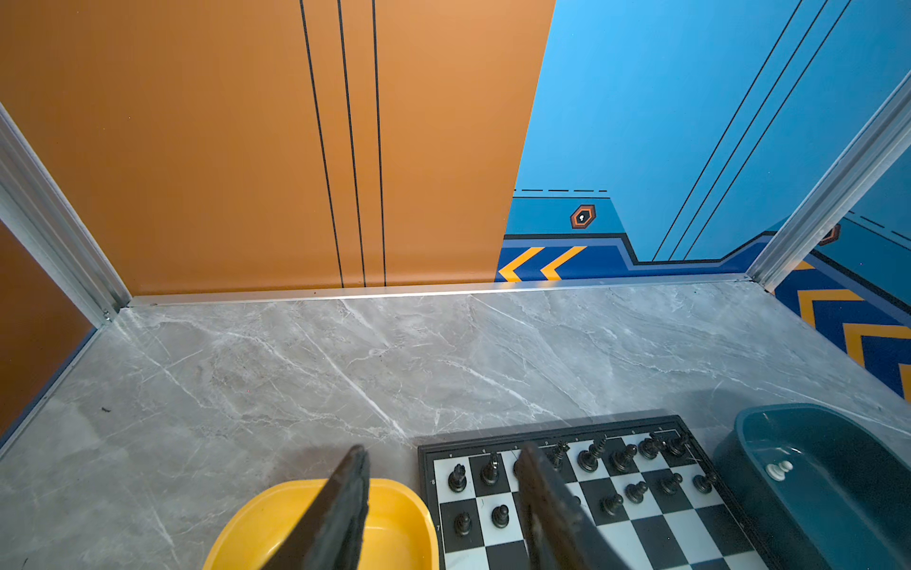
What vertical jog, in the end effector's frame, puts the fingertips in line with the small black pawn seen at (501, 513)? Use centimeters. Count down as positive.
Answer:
21.7
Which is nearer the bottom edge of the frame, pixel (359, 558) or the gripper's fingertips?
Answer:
pixel (359, 558)
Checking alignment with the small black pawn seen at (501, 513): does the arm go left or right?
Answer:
right
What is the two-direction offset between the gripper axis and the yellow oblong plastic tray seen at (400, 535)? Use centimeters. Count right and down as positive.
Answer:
[-3.7, 23.2]
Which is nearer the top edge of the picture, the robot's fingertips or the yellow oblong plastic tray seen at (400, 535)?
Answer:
the robot's fingertips
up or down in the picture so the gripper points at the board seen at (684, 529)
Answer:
down
